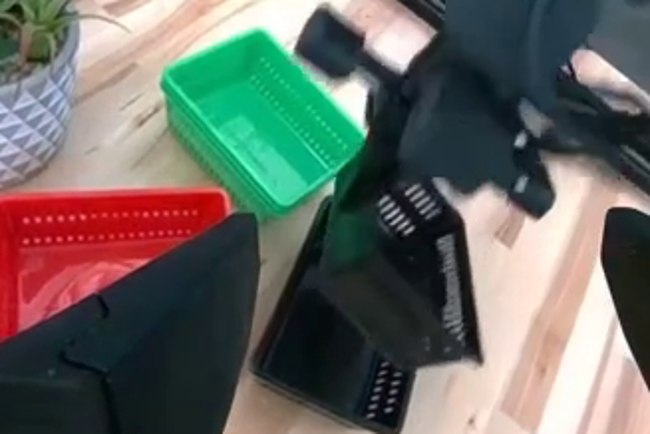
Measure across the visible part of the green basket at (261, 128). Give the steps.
Physical size ≈ 15.8 cm
Edge pixels: (193, 55), (318, 185)
Apparent size = √((318 − 193)² + (185 − 55)²) = 180 px
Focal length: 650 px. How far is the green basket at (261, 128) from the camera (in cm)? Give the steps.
Distance from the camera = focal length × physical size ÷ apparent size = 650 × 15.8 ÷ 180 = 57.1 cm
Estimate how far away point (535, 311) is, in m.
0.62
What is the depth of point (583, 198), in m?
0.75
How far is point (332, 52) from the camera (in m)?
0.34
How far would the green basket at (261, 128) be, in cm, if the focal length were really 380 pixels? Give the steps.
Distance from the camera = focal length × physical size ÷ apparent size = 380 × 15.8 ÷ 180 = 33.4 cm
